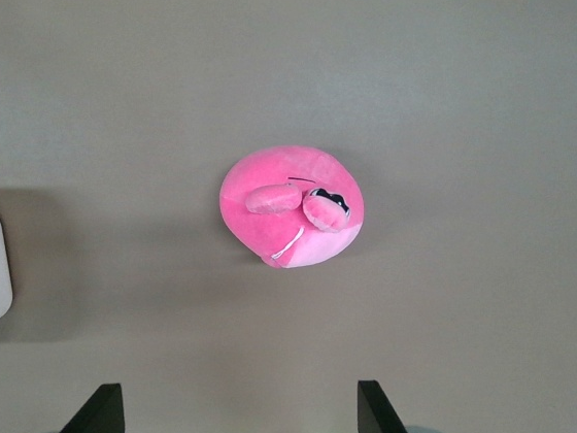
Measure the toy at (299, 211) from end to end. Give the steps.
Real size ≈ 17.1 cm
Endpoints: (245, 157), (339, 251)
Size in the image = √((339 - 245)² + (251 - 157)²) = 133 px
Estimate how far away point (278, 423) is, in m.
0.692
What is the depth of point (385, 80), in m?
0.562
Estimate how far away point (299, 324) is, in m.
0.650
